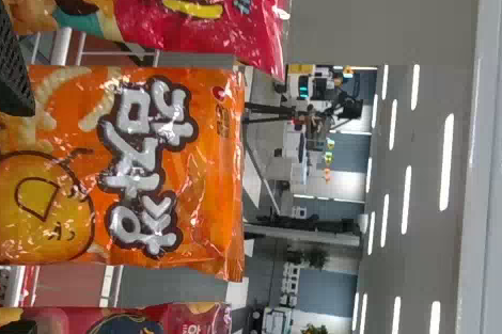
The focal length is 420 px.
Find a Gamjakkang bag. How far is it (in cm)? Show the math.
Position in the image: (85, 176)
Endpoints: (75, 66), (76, 258)
Apparent size = sqrt((76 - 75)^2 + (258 - 66)^2) = 192 px
Physical size: about 12.7 cm
Depth = focal length * physical size / apparent size = 420 * 12.7 / 192 = 27.8 cm
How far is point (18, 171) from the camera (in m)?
0.26
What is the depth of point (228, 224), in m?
0.31
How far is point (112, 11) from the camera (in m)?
0.29
